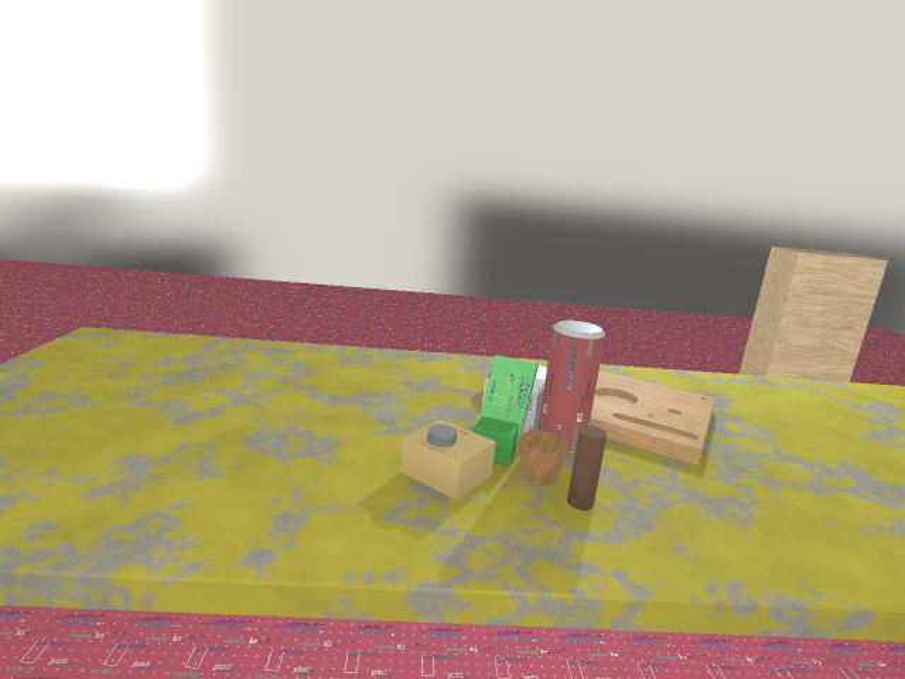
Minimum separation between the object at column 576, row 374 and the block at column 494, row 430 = 0.034 m
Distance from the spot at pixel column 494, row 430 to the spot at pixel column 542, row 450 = 0.051 m
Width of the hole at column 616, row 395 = 0.054 m
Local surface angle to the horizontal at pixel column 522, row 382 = 65°
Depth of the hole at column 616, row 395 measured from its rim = 0.008 m
